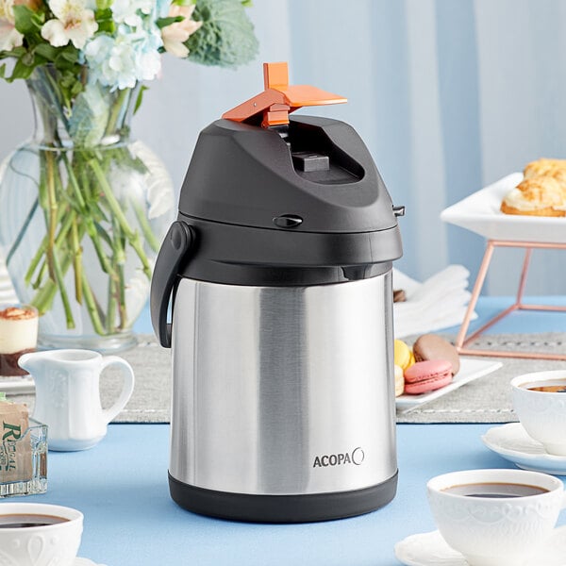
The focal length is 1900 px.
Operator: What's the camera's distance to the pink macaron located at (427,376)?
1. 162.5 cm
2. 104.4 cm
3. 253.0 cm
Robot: 1.
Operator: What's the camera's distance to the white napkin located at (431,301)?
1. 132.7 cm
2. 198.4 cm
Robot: 2.
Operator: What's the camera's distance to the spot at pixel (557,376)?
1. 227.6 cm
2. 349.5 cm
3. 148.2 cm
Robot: 3.
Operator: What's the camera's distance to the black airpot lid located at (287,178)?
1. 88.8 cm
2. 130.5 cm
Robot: 2.
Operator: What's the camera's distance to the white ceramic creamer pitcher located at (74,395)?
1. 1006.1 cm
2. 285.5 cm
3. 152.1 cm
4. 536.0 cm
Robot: 3.
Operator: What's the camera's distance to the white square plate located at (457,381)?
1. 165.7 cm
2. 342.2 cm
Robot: 1.
